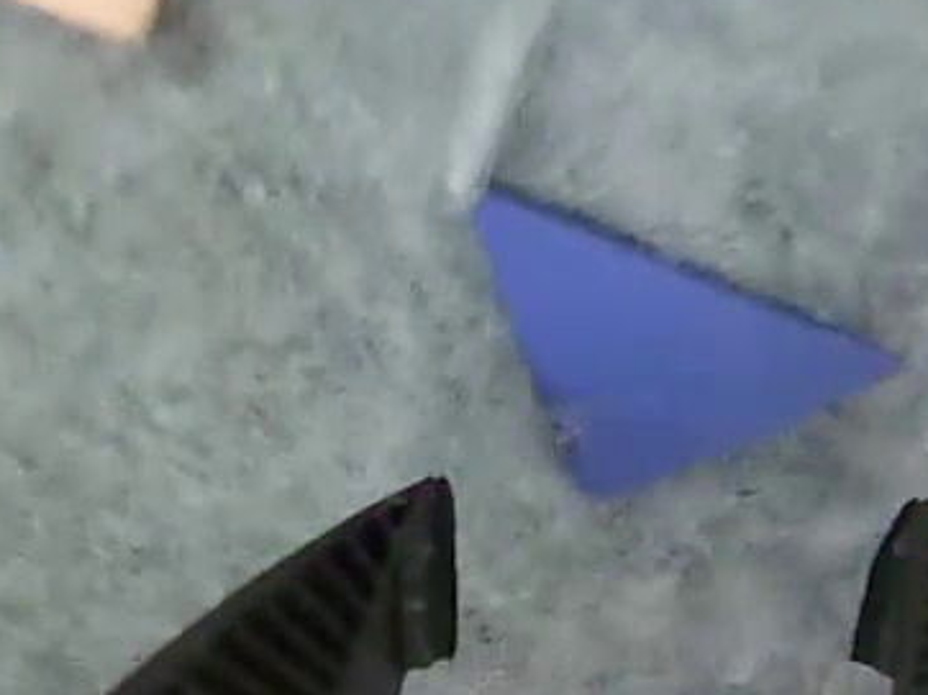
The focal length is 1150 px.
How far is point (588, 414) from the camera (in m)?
0.157
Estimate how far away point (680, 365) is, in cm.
15.7
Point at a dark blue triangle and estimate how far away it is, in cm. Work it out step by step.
Pixel: (678, 360)
Edges: (598, 492), (694, 265)
Size in the image = sqrt((694 - 598)^2 + (492 - 265)^2) = 246 px
Physical size ≈ 3.5 cm
Depth = focal length * physical size / size in the image = 1150 * 3.5 / 246 = 16.4 cm
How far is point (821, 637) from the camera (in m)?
0.187
